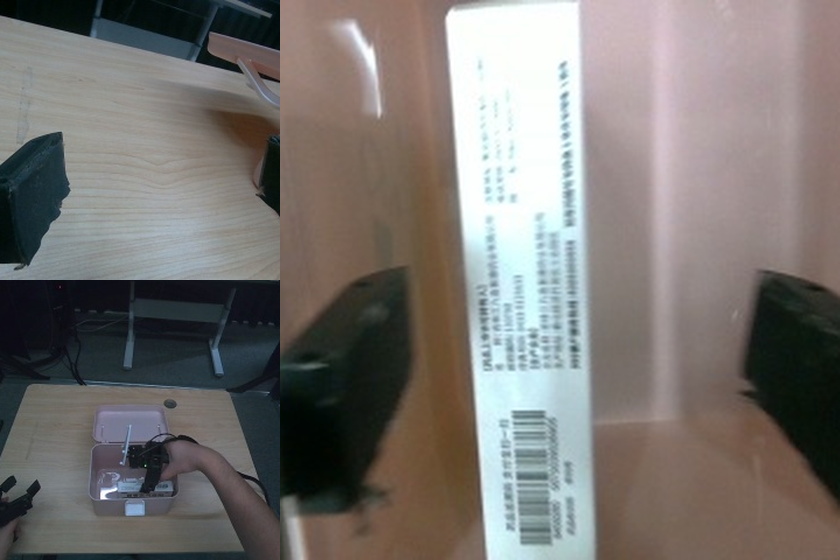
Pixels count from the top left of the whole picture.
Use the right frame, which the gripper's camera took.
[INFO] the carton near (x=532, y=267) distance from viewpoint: 5 in
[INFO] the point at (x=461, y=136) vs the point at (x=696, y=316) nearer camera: the point at (x=461, y=136)
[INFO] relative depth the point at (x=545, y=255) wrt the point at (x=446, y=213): -3 in
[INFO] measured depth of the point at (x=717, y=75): 8 in
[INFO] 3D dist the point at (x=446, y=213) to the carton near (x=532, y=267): 4 in
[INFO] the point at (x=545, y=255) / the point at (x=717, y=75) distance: 5 in
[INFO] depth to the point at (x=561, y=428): 5 in
